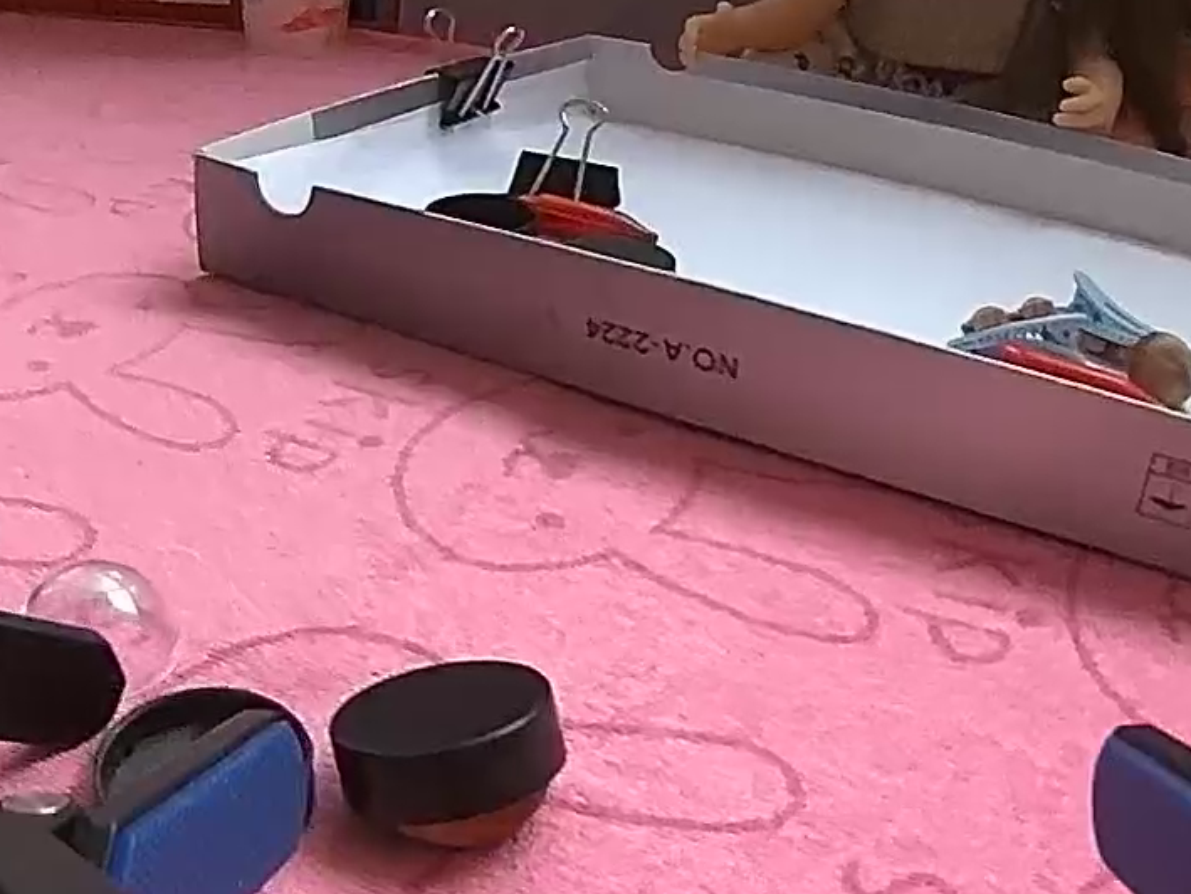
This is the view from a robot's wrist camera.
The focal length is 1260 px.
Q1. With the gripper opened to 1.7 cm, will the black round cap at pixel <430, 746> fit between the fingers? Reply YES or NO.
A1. NO.

